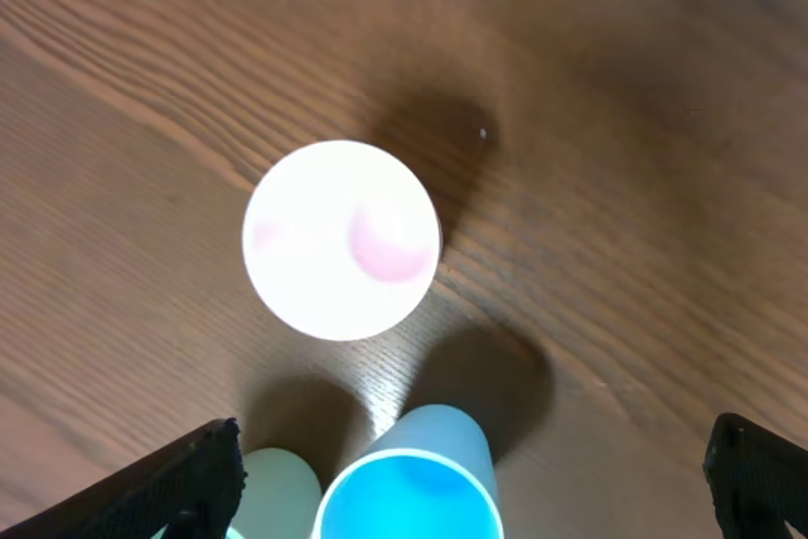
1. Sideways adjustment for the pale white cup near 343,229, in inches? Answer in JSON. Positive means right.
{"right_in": -2.5}
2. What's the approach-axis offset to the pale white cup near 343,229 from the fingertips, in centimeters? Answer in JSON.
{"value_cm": 16.7}
